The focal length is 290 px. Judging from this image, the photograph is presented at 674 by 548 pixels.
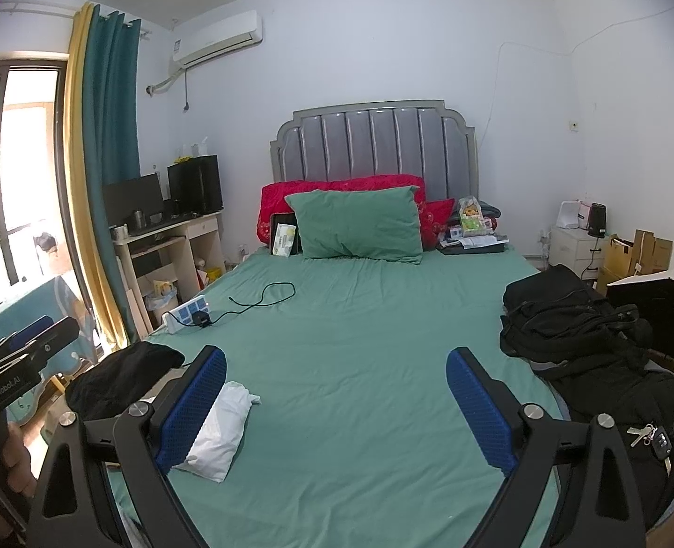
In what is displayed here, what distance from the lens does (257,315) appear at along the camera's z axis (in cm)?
95.8

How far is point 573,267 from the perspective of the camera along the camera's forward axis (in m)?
1.522

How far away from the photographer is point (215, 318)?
95.7 cm

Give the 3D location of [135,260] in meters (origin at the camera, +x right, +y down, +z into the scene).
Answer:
(-1.479, -0.093, 1.747)

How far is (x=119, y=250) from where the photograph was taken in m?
1.437

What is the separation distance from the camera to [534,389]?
48.0cm

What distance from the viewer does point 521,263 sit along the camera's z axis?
114.3 cm

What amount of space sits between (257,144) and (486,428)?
2305 millimetres

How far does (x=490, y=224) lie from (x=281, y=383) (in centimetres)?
137.1

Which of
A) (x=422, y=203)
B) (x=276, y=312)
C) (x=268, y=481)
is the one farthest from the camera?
(x=422, y=203)

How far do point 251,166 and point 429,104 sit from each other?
1417 millimetres

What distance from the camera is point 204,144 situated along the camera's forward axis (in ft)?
6.209

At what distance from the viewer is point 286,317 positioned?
36.92 inches

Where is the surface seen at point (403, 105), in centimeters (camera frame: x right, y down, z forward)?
(45.9, -115.7, 170.5)

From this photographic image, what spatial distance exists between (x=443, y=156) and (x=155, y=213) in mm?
2136

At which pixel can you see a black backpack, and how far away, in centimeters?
[554,307], 59.2 centimeters

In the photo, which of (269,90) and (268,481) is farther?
(269,90)

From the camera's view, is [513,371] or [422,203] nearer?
[513,371]
